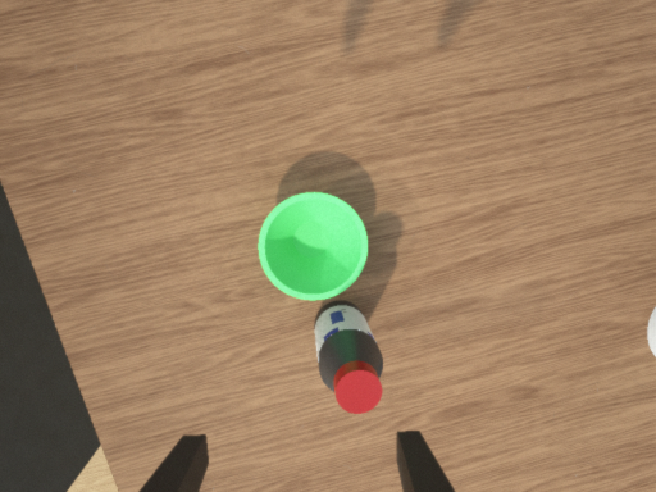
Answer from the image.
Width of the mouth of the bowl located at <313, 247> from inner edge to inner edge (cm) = 7.5 centimetres
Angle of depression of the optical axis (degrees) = 79 degrees
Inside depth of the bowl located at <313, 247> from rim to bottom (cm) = 3.9 centimetres
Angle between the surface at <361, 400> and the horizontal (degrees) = 0 degrees
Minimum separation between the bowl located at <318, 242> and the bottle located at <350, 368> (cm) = 1.8 centimetres
